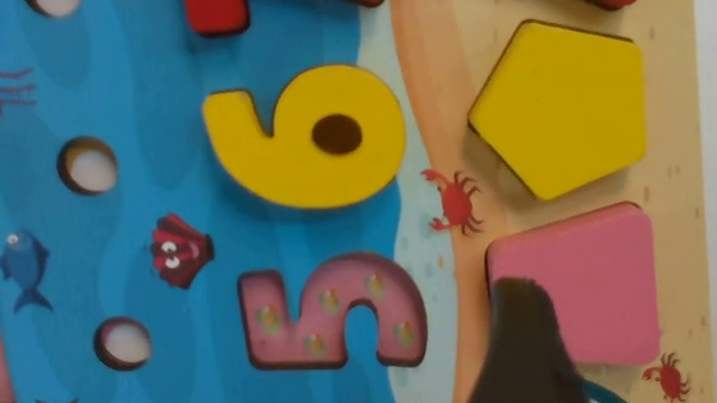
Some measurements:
what depth is the yellow pentagon at
Give it in meters. No need to be exact.
about 0.15 meters
Planning a pinch grasp on the yellow pentagon: how wide is it (meters)? No need to be exact.
about 0.03 meters
